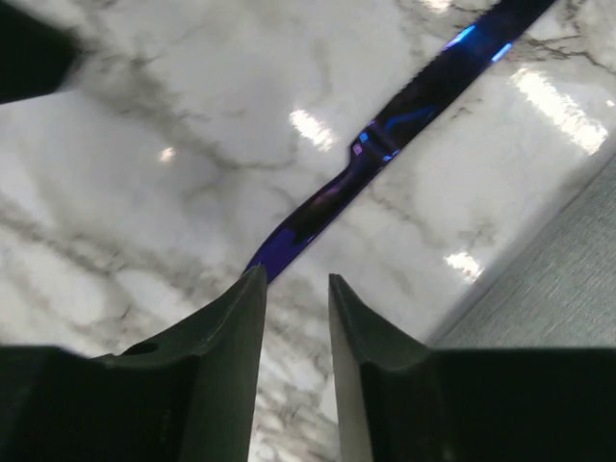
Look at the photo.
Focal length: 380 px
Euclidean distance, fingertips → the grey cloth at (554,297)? That's about 0.107m.
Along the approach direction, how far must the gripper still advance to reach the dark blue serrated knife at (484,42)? 0.078m or so.
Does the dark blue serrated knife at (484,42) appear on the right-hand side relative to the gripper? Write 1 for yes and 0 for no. 1
